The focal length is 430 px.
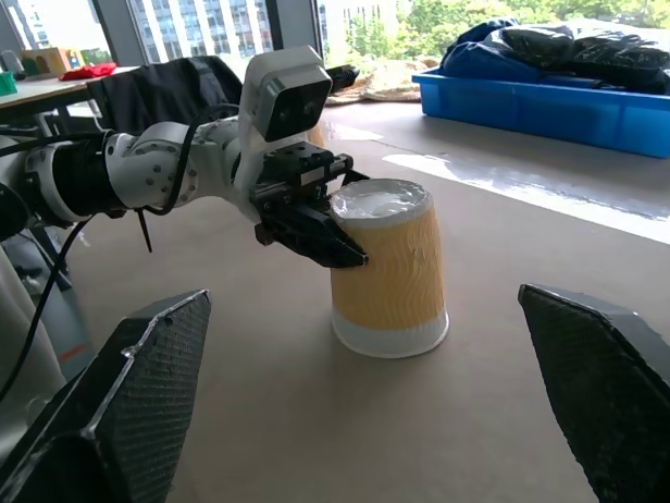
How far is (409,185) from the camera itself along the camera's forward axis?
250 mm

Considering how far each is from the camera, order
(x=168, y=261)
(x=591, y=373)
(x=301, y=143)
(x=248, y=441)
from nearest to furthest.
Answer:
(x=591, y=373) < (x=248, y=441) < (x=301, y=143) < (x=168, y=261)

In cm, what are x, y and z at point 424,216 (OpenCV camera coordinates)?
(4.8, -1.9, 23.2)

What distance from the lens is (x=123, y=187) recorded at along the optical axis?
312 mm

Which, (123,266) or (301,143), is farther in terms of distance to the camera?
(123,266)

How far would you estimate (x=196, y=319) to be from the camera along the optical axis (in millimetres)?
92

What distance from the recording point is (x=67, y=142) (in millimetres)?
318

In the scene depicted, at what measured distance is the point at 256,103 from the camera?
246 mm

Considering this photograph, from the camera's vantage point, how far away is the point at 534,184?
419mm

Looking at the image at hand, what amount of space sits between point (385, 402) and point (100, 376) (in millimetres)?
183

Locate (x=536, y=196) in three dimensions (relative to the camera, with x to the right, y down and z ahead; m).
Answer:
(0.184, -0.050, 0.396)

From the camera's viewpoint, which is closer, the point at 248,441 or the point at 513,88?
the point at 248,441

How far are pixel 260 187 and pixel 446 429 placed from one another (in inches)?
6.58

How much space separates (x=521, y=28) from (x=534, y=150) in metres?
0.177

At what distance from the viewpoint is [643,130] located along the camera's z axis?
0.436 meters

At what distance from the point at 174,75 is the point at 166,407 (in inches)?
41.59

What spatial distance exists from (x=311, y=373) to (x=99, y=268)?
9.48 inches

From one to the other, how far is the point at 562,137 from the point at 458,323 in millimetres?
354

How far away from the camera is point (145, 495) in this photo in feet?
0.214

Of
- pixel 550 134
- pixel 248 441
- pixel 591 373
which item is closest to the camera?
pixel 591 373

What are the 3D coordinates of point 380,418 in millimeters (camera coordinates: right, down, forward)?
(23, 84, 217)

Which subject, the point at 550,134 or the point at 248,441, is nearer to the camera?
the point at 248,441

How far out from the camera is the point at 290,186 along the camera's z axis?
0.262 metres
